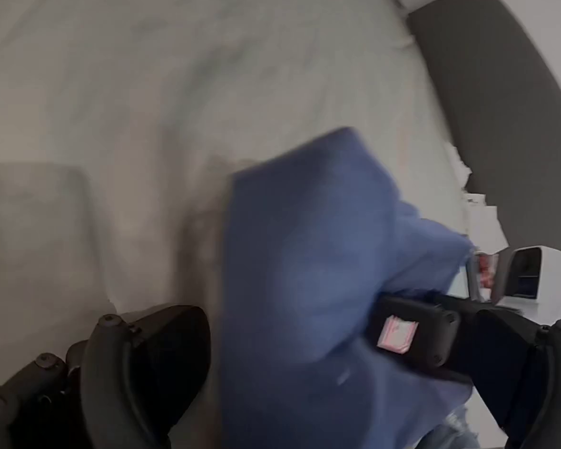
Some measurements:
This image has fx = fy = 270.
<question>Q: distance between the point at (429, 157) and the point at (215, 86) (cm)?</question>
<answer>around 43.4 centimeters</answer>
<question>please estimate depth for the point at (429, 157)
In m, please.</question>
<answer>around 0.423 meters</answer>
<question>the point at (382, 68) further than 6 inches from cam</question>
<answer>yep</answer>
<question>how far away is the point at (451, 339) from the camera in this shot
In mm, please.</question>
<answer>around 120 millimeters</answer>
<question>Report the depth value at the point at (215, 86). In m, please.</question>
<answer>around 0.114 meters</answer>
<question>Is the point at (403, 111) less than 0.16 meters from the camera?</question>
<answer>nope</answer>
